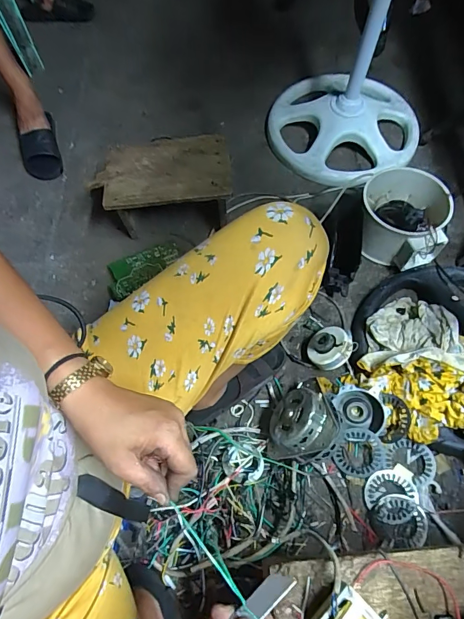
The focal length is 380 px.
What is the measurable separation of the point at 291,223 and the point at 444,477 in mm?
633

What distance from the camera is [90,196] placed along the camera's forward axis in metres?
1.04

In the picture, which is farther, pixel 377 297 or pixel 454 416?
pixel 377 297

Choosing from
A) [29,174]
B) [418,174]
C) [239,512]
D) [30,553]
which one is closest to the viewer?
[30,553]

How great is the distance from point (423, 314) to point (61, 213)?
35.86 inches

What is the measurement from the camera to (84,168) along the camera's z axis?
1.10 metres

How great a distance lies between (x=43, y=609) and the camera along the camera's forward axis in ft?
1.10

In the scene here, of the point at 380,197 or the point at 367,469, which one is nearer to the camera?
the point at 367,469

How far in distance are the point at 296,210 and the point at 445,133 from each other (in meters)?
0.92

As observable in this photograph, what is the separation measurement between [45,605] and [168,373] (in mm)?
252

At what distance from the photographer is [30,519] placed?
0.28m

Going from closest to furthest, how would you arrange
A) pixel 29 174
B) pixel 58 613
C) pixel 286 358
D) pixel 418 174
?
1. pixel 58 613
2. pixel 286 358
3. pixel 418 174
4. pixel 29 174

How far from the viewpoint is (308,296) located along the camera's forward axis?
18.78 inches

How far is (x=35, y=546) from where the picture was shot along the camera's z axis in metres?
0.28

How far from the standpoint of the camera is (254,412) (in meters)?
0.80

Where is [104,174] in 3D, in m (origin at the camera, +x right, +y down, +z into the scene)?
(-0.286, -0.299, 0.876)

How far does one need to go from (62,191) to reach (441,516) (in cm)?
114.3

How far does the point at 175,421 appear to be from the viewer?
12.81 inches

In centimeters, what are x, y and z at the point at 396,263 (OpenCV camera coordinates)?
(38.8, -10.5, 92.7)

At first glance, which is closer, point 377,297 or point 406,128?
point 377,297

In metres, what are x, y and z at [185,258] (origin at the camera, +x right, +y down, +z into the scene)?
(-0.056, -0.059, 0.462)

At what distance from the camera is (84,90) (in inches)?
49.36

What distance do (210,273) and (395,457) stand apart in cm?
57.3
